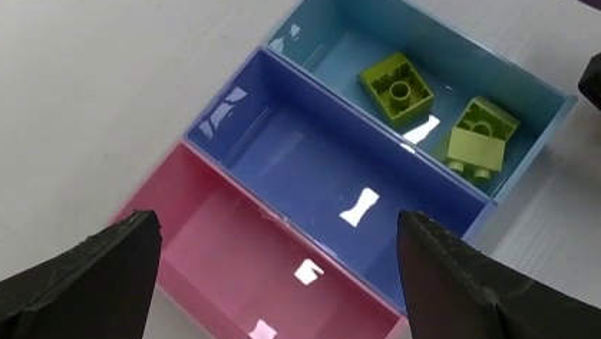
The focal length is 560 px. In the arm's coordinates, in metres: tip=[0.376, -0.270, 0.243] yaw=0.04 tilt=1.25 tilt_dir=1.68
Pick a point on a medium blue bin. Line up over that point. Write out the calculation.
Medium blue bin: at (350, 23)
Going straight down, the gripper lands at: (351, 307)
Gap right in the picture ≈ 0.008 m
Gap up in the picture ≈ 0.197 m
Picture right, in the arm's axes = (cos(yaw), sin(yaw)) = (cos(0.04), sin(0.04)) = (0.999, 0.040)
Picture up, in the arm's axes = (-sin(yaw), cos(yaw)) = (-0.040, 0.999)
Move = gap right × picture right + gap up × picture up = 0.008 × (0.999, 0.040) + 0.197 × (-0.040, 0.999) = (0.000, 0.197) m
Goal = tip + move = (0.376, -0.270) + (0.000, 0.197) = (0.376, -0.073) m
Length of the move = √(0.000² + 0.197²) = 0.197 m
Lined up before moving (within 0.02 m)? 0.197 ≥ 0.02, so no
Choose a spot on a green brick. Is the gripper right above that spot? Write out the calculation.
Green brick: at (400, 95)
Going straight down, the gripper lands at: (351, 307)
Gap right in the picture ≈ 0.040 m
Gap up in the picture ≈ 0.138 m
Picture right, in the arm's axes = (cos(yaw), sin(yaw)) = (cos(0.04), sin(0.04)) = (0.999, 0.040)
Picture up, in the arm's axes = (-sin(yaw), cos(yaw)) = (-0.040, 0.999)
Move = gap right × picture right + gap up × picture up = 0.040 × (0.999, 0.040) + 0.138 × (-0.040, 0.999) = (0.034, 0.139) m
Goal = tip + move = (0.376, -0.270) + (0.034, 0.139) = (0.410, -0.131) m
Length of the move = √(0.034² + 0.139²) = 0.143 m
Lined up (within 0.02 m)? 0.143 ≥ 0.02, so no
